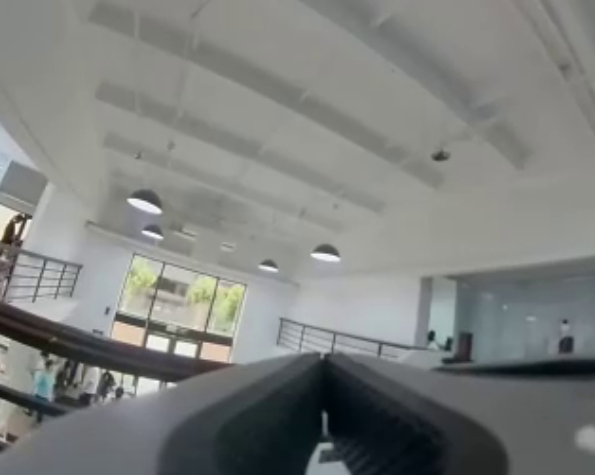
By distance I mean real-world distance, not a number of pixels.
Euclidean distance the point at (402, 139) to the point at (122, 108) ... 13.5 ft
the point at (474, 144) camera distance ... 10.6 ft
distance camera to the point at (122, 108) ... 11.9 ft
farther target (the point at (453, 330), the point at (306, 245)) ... the point at (306, 245)
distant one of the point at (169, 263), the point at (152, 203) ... the point at (169, 263)
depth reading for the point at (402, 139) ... 12.0 ft
